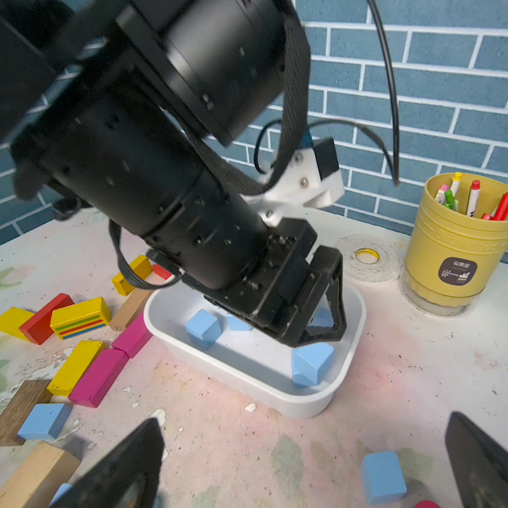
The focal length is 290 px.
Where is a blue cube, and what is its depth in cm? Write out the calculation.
Location: (382, 475)
Opposite edges: (363, 481), (401, 473)
Apparent size = √((401 − 363)² + (481 − 473)²) = 39 px
Actual size ≈ 3.5 cm
Depth = focal length × actual size / apparent size = 290 × 3.5 / 39 = 26.0 cm
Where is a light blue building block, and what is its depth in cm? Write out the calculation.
Location: (45, 420)
Opposite edges: (30, 413), (61, 430)
Apparent size = √((61 − 30)² + (430 − 413)²) = 35 px
Actual size ≈ 3.6 cm
Depth = focal length × actual size / apparent size = 290 × 3.6 / 35 = 29.8 cm
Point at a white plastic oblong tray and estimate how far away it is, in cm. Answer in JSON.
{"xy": [246, 358], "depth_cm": 36.3}
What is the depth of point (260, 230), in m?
0.178
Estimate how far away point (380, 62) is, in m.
0.448
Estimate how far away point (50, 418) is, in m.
0.294
